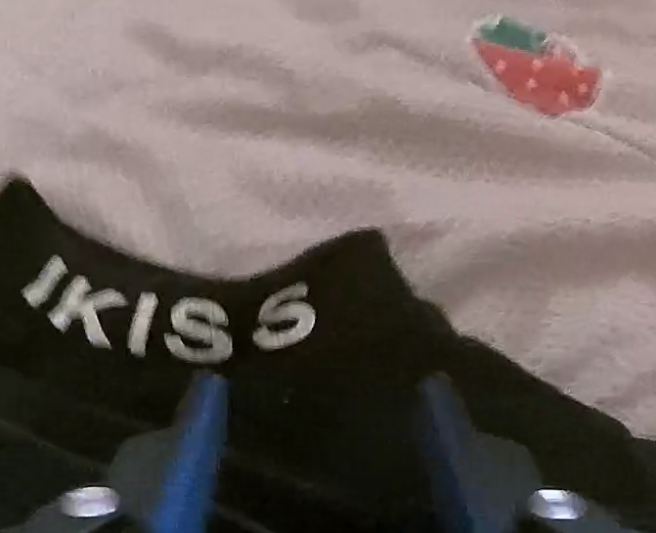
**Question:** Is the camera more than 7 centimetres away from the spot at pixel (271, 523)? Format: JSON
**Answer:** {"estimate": true}

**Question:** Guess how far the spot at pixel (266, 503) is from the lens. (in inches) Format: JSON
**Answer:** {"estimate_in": 5.1}

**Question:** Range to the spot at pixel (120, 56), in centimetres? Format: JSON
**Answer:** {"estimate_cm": 26.0}

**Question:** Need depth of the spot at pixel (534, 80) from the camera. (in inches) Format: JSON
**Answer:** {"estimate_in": 8.7}

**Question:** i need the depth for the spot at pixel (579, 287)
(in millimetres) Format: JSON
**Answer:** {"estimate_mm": 179}

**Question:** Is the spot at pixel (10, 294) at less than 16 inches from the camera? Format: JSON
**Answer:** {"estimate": true}

